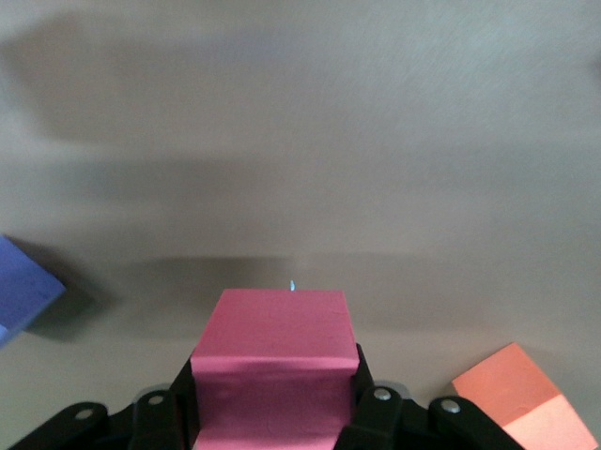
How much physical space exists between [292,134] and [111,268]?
0.170 meters

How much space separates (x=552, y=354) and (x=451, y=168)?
0.190 meters

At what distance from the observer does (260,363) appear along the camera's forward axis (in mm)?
122

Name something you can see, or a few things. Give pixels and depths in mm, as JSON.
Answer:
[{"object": "crimson red block", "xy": [274, 361], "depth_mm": 122}, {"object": "orange cube", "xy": [526, 394], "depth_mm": 260}]

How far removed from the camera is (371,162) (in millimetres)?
251

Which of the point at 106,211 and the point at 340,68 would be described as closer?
the point at 340,68

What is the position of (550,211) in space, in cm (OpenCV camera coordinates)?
(18.2, -1.1, 26.4)

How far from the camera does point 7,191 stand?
0.254 metres

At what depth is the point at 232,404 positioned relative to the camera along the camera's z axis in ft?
0.406

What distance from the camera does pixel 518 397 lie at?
26.2 centimetres

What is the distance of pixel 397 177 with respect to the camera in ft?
0.836

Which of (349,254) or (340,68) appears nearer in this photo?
(340,68)

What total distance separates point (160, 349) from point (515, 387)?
0.913ft

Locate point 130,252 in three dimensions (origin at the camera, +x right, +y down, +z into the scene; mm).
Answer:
(-128, 20, 270)

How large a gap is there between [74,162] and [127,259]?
0.077 metres

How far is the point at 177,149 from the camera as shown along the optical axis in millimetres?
247

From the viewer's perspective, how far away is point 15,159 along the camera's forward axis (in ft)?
0.813

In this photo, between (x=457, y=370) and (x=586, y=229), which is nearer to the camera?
(x=586, y=229)
